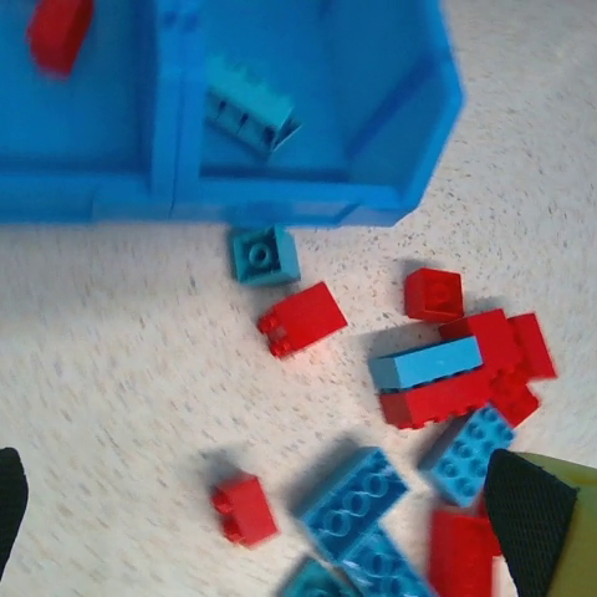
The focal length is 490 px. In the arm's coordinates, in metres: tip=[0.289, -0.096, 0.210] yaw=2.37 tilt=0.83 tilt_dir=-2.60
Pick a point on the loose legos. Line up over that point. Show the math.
Loose legos: at (447, 379)
Spot straight below the gripper: (161, 464)
Offset right in the picture ≈ 0.170 m
Offset up in the picture ≈ 0.051 m
Picture right, in the arm's axes = (cos(yaw), sin(yaw)) = (cos(2.37), sin(2.37)) = (-0.717, 0.697)
Picture up, in the arm's axes = (-sin(yaw), cos(yaw)) = (-0.697, -0.717)
Move = offset right * picture right + offset up * picture up = 0.170 * (-0.717, 0.697) + 0.051 * (-0.697, -0.717) = (-0.157, 0.082) m
Goal = tip + move = (0.289, -0.096) + (-0.157, 0.082) = (0.132, -0.014) m
Length of the move = sqrt((-0.157)^2 + 0.082^2) = 0.177 m
Lined up already (within 0.02 m)? 0.177 >= 0.02, so no
